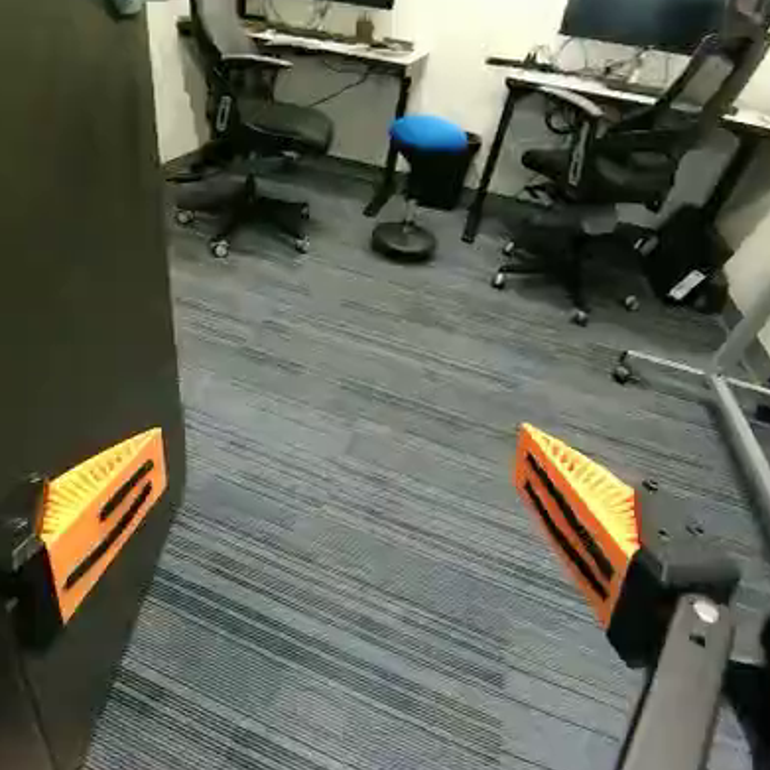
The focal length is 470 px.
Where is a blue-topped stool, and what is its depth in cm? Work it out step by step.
Location: (436, 146)
Edge pixels: (388, 257), (442, 119)
Apparent span = √((442 − 388)² + (257 − 119)²) = 148 px
True span ≈ 60.4 cm
Distance from the camera = focal length × true span ÷ apparent span = 470 × 60.4 ÷ 148 = 191.8 cm
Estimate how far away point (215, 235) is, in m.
2.036
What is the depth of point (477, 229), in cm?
260.4
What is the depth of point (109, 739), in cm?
74.2
